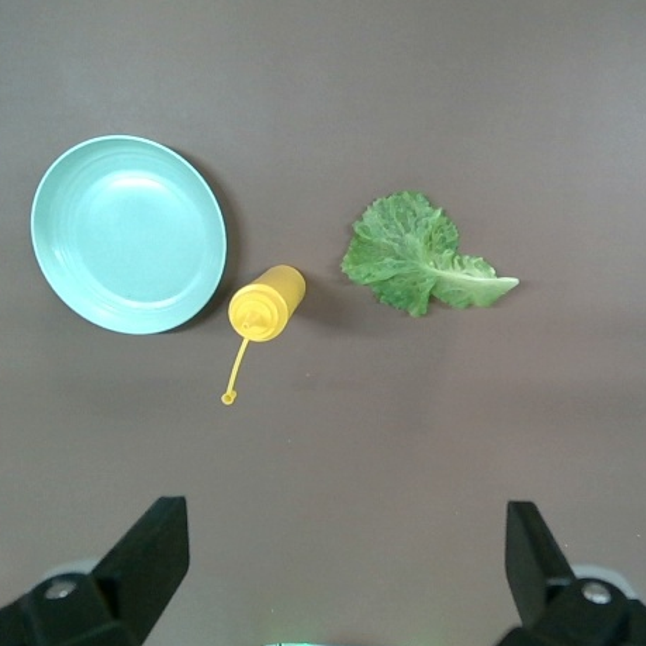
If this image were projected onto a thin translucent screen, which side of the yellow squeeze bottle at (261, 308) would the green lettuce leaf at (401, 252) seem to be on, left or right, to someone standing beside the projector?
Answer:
right
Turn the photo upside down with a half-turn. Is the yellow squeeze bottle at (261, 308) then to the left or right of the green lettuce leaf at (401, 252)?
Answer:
right
